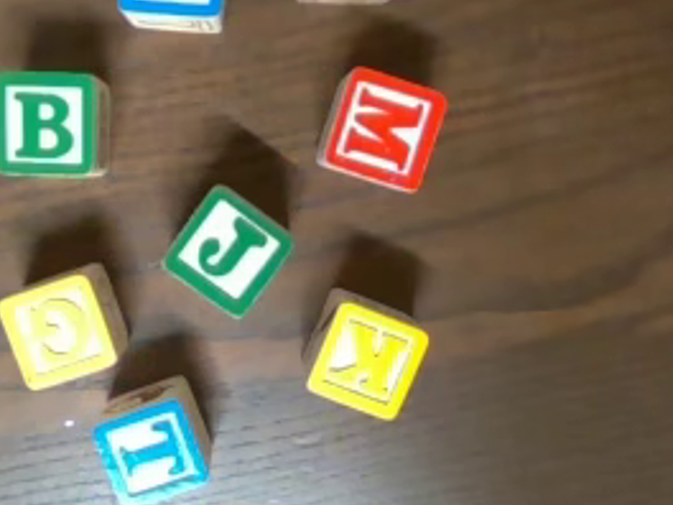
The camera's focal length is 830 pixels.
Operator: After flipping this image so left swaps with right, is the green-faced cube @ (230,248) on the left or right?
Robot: Right.
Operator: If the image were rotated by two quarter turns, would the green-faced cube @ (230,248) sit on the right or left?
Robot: Right.
